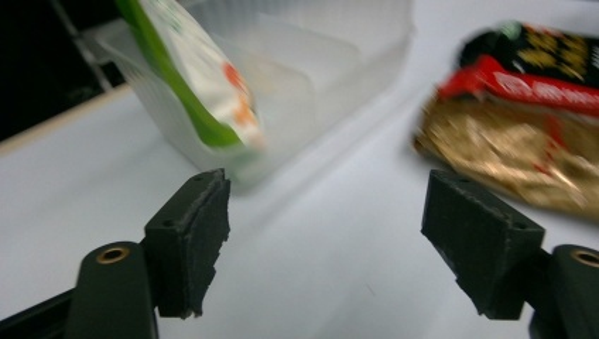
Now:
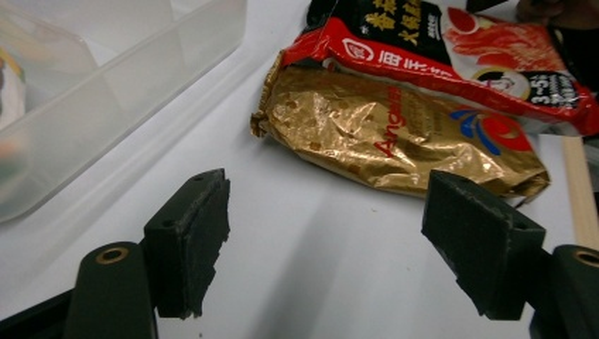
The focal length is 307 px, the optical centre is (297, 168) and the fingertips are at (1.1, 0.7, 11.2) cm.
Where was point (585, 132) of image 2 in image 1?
out of view
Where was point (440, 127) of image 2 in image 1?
out of view
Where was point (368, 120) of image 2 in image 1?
[523, 142]
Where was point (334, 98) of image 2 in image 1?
[487, 121]
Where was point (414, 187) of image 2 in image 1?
[577, 206]
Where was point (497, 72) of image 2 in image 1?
out of view
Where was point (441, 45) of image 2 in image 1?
out of view
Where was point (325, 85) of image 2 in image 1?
[479, 112]
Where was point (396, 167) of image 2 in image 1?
[554, 185]
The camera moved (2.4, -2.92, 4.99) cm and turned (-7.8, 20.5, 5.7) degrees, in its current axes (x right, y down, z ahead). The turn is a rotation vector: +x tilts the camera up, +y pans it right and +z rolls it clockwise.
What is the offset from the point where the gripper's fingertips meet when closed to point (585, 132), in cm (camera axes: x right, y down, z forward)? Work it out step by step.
Match in image 1: out of view, so can't triangulate
Estimated depth ≈ 20.5 cm
Right of the camera ≈ 19.4 cm
Down from the camera ≈ -2.5 cm
From the fingertips = (right, down, depth) - fingertips = (19.4, -2.5, 20.5) - (1.1, 0.7, 11.2) = (18.3, -3.2, 9.3) cm
Between the fingers? no
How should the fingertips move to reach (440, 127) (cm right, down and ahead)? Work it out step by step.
Match in image 1: out of view, so can't triangulate
Estimated depth ≈ 18.6 cm
Right of the camera = (x - centre x) × depth / focal length = (440 - 297) × 18.6 / 307 = 8.7 cm
Down from the camera = (y - centre y) × depth / focal length = (127 - 168) × 18.6 / 307 = -2.5 cm
From the fingertips = (right, down, depth) - fingertips = (8.7, -2.5, 18.6) - (1.1, 0.7, 11.2) = (7.6, -3.2, 7.4) cm
Between the fingers? no
